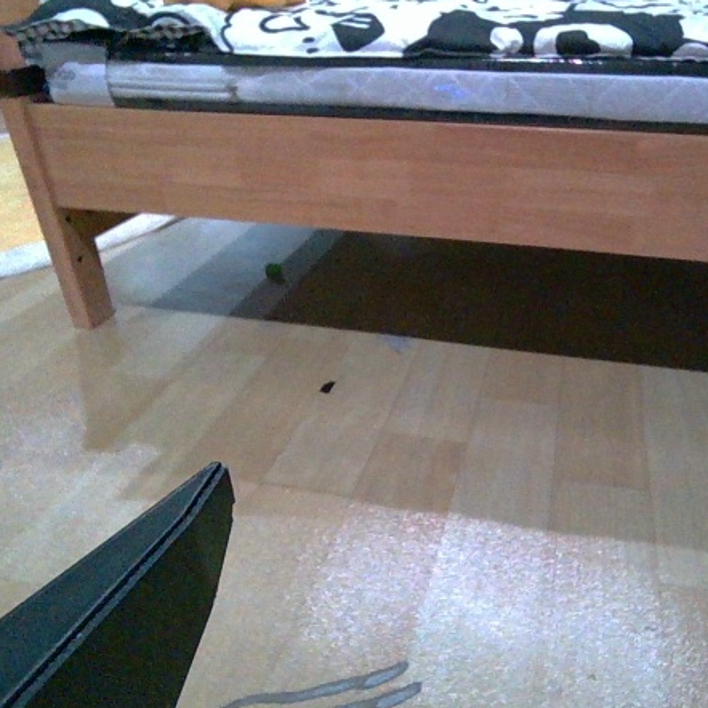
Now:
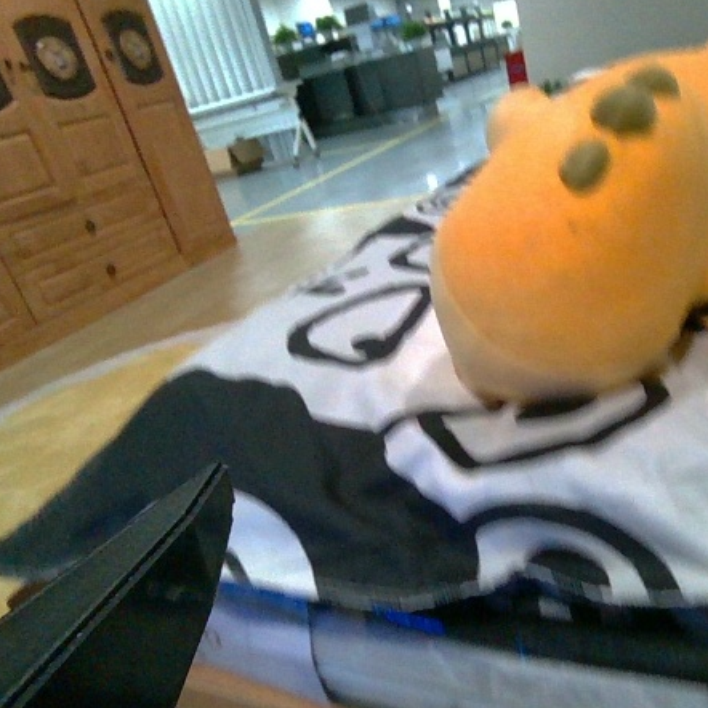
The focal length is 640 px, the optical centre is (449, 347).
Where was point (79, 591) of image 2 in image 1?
on the gripper
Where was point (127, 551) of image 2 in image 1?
on the gripper
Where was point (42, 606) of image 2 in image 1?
on the gripper
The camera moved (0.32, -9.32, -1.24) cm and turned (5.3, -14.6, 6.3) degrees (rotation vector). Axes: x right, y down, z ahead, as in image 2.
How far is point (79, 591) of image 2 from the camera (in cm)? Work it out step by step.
Match in image 1: it moves with the camera, so can't triangulate
Estimated depth ≈ 7.1 cm
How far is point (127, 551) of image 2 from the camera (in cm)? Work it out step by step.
Match in image 1: it moves with the camera, so can't triangulate
Estimated depth ≈ 7.8 cm
